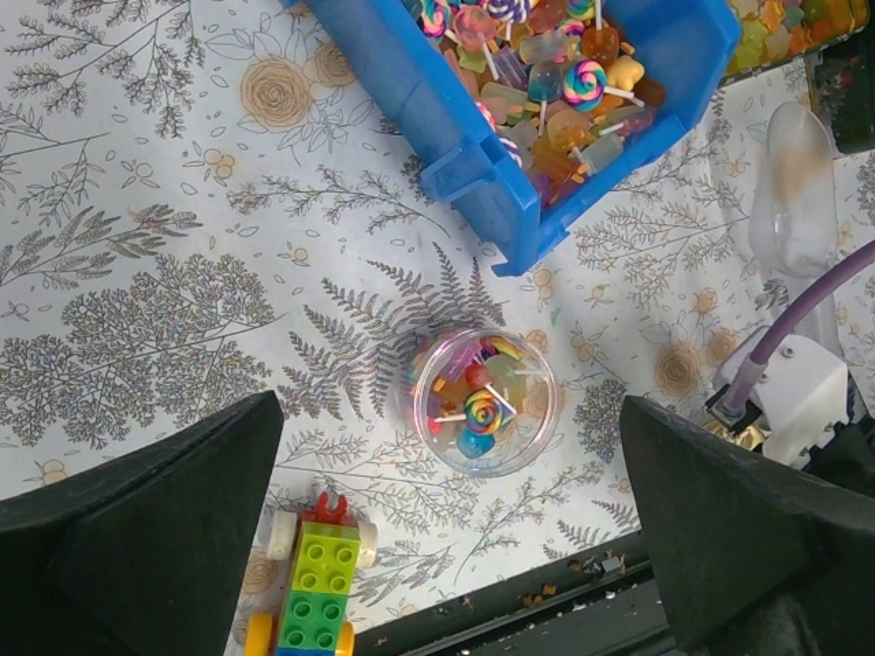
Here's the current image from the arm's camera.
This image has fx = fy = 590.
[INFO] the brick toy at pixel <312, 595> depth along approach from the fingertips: 0.014 meters
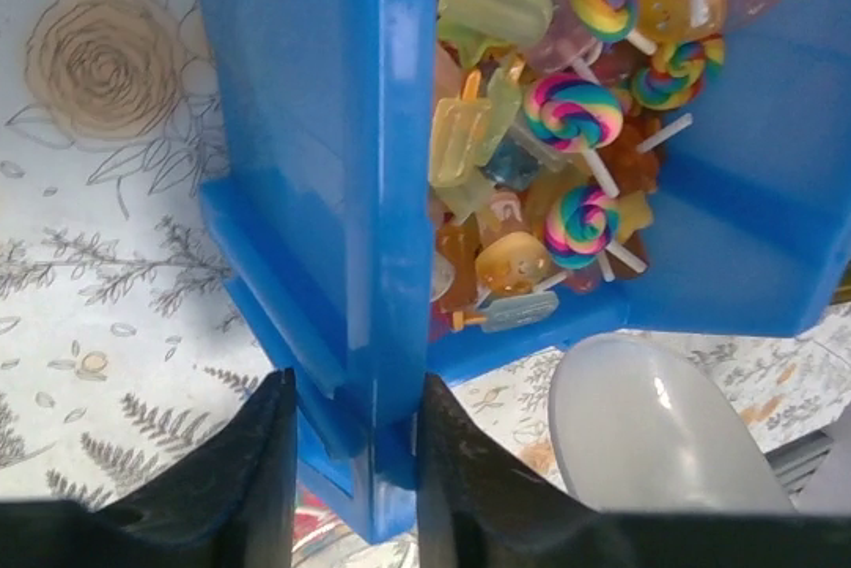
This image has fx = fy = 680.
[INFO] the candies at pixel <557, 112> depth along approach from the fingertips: 0.075 meters
